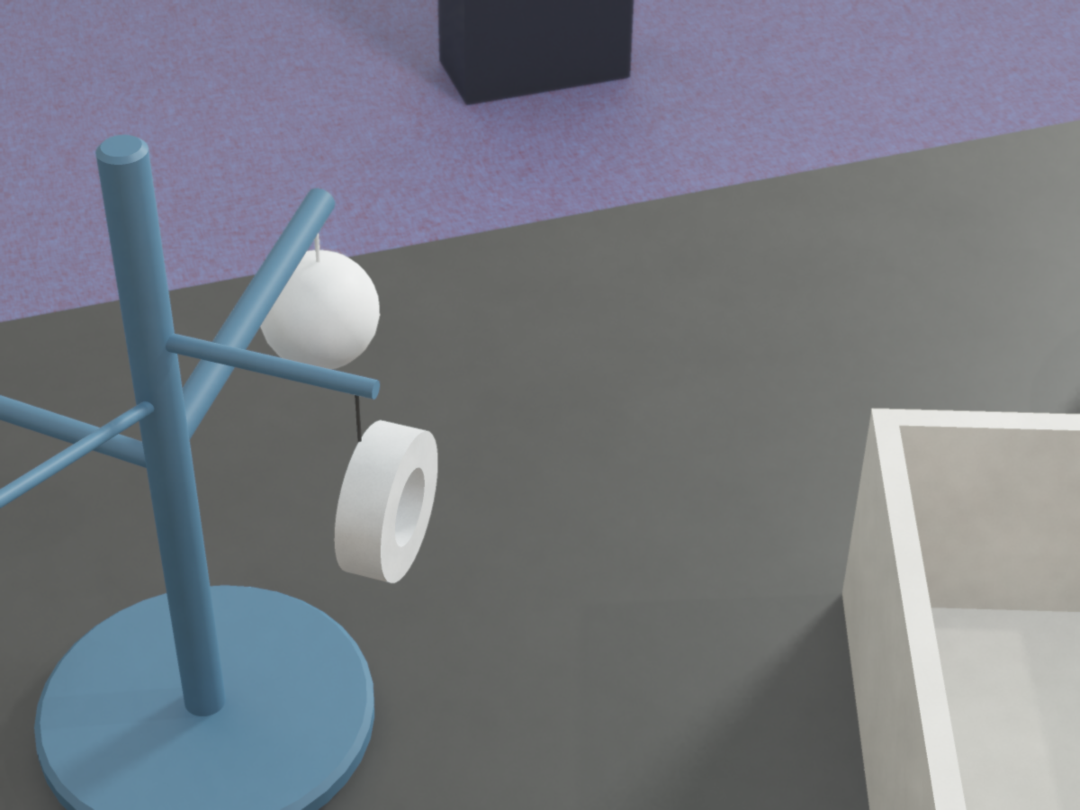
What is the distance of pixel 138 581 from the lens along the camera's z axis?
953mm

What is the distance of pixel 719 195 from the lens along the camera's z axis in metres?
1.224

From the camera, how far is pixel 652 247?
1.179 m

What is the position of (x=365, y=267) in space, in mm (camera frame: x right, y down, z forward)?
(-105, -83, 1159)

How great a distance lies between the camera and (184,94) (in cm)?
301.5

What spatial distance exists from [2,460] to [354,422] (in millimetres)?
188

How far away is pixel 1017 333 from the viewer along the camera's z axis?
43.96 inches

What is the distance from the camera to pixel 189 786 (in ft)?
2.750

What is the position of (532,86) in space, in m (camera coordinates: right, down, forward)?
(-0.012, -0.501, 3.012)

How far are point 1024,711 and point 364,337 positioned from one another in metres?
0.354

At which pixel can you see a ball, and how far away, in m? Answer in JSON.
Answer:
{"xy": [323, 312], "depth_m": 0.877}

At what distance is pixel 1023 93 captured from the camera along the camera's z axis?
3047mm

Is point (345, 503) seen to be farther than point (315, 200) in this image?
No

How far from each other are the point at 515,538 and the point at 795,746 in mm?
187

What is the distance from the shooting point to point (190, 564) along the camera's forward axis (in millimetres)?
808

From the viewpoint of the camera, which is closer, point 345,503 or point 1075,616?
point 345,503

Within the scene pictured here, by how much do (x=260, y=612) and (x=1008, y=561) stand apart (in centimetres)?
36.0

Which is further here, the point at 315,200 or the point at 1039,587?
the point at 1039,587
